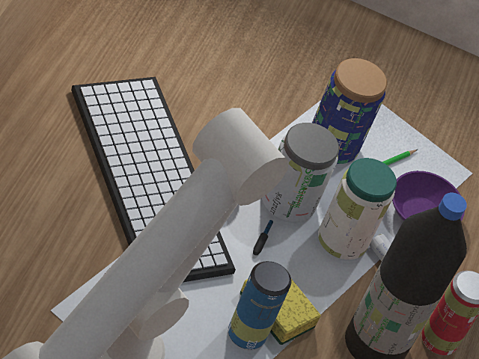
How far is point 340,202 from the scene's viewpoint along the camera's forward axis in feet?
6.452

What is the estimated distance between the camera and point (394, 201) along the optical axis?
6.904 feet

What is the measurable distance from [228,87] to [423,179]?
0.327 metres

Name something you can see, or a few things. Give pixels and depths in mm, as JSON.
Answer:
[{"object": "keyboard", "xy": [141, 158], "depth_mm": 2048}, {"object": "can", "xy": [453, 315], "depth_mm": 1904}]

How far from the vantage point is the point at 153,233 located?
158.2 centimetres

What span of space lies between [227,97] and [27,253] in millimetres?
435

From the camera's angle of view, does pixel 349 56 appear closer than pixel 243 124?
No

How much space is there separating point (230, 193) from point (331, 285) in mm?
451

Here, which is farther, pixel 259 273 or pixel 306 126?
pixel 306 126

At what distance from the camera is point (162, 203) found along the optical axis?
2006mm

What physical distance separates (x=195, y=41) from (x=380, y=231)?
1.402ft

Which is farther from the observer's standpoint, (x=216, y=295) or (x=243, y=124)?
(x=216, y=295)

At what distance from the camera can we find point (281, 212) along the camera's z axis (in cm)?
204.3

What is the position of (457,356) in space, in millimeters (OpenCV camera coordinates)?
(471, 382, 3126)

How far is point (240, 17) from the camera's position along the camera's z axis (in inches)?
90.77

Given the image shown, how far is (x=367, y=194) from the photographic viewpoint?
6.331 feet

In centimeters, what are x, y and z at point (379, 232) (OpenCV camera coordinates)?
(20.1, 7.7, 208.7)

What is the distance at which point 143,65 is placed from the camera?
2.188 meters
